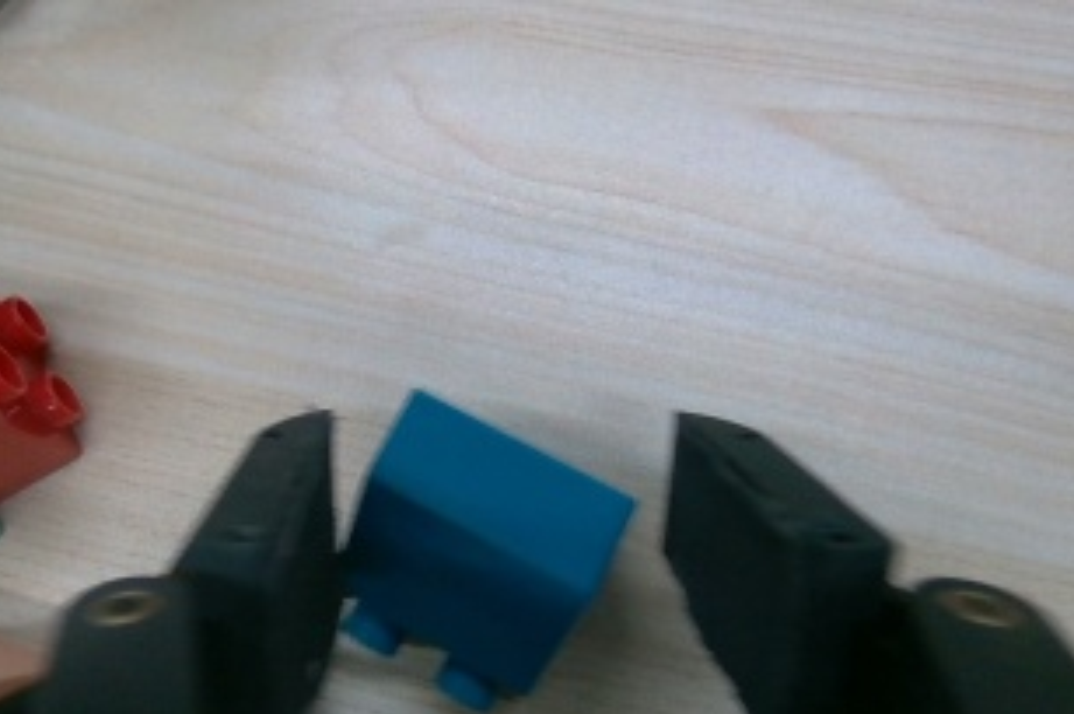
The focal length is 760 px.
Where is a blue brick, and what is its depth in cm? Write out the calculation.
Position in the image: (484, 533)
Opposite edges: (362, 507), (577, 615)
Span in pixels = √((577 − 362)² + (615 − 507)²) = 241 px
Real span ≈ 2.7 cm
Depth = focal length × real span ÷ span in pixels = 760 × 2.7 ÷ 241 = 8.5 cm
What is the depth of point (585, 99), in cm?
14.1
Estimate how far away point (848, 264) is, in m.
0.130
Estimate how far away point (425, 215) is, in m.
0.138
